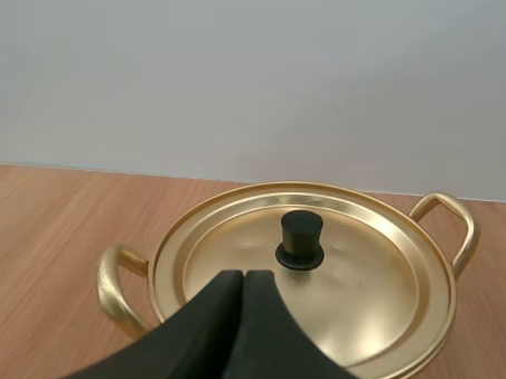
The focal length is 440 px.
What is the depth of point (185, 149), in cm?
43.2
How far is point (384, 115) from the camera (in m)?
0.403
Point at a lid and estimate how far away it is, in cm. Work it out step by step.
Pixel: (366, 282)
Endpoints: (170, 229), (452, 315)
Apparent span = √((452 − 170)² + (315 − 229)²) = 295 px
Actual span ≈ 15.5 cm
Distance from the camera = focal length × actual span / apparent span = 440 × 15.5 / 295 = 23.1 cm
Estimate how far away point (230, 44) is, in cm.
37.4
